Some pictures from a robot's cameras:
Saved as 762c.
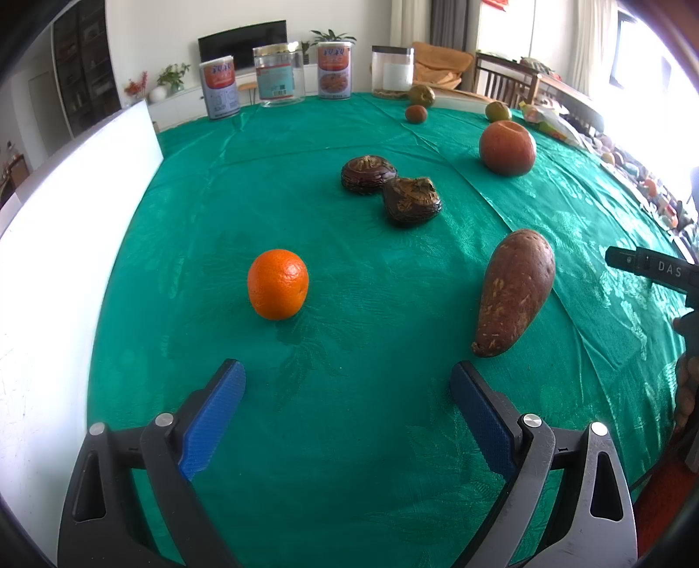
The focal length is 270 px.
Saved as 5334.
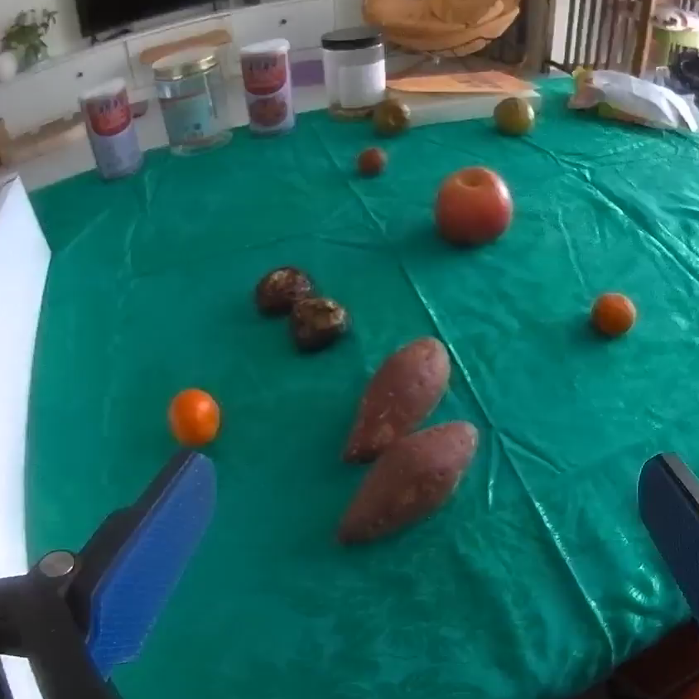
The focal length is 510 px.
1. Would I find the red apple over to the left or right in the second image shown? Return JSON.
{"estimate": "right"}
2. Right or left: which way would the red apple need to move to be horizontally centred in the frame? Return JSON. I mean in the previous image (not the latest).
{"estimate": "left"}
